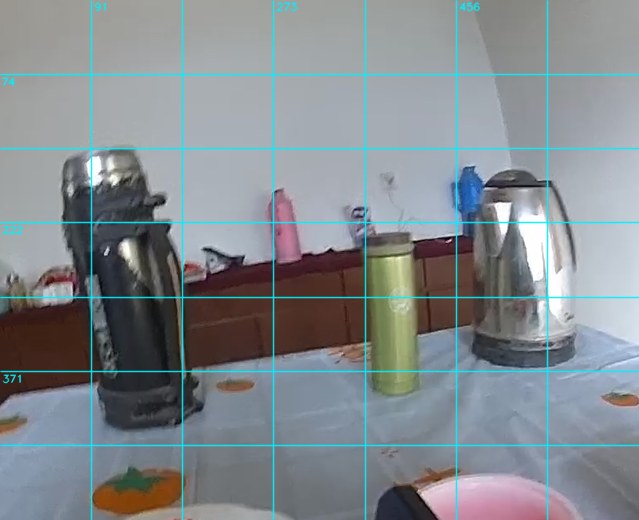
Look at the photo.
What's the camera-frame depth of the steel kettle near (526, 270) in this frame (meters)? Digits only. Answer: 0.64
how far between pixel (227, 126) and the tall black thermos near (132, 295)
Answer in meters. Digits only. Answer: 2.19
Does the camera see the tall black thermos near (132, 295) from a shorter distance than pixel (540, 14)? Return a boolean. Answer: True
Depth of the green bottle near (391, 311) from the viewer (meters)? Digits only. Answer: 0.59
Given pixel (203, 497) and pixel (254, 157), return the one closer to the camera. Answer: pixel (203, 497)
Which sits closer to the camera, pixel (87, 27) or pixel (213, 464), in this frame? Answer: pixel (213, 464)
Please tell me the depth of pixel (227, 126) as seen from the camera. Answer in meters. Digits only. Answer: 2.59
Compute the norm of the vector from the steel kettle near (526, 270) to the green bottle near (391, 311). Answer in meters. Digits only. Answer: 0.21
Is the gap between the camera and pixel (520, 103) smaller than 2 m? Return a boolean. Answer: False
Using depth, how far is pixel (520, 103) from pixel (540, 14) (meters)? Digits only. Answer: 0.56
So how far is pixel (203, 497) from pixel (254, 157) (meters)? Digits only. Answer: 2.36
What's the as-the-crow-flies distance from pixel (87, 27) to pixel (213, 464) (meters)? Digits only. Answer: 2.72
